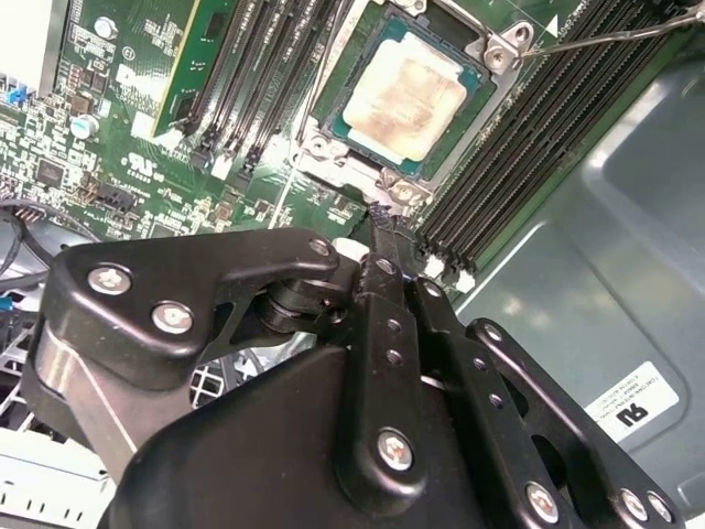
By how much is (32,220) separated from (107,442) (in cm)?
22.5

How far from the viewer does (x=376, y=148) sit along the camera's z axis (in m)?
0.198

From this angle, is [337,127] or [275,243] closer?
[275,243]

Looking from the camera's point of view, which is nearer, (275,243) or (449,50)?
(275,243)

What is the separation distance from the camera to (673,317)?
14.2 centimetres

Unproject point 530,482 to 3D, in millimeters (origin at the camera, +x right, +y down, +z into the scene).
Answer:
(28, 34, 68)

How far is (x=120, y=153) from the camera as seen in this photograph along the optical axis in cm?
20.6

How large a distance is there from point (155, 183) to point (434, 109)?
0.137 meters

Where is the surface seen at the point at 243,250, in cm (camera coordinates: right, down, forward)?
(-2.4, -0.3, 9.7)

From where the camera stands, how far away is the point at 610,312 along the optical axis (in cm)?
16.4

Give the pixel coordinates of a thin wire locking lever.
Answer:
(600, 38)

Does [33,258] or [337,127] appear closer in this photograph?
[337,127]

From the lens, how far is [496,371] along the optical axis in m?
0.095

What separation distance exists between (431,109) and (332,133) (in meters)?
0.044

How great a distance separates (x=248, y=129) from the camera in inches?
7.76

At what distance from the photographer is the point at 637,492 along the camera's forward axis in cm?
8.2

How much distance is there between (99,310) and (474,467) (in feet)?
0.211

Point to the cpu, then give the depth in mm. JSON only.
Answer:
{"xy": [402, 93], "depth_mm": 184}

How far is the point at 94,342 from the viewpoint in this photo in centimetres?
6.5
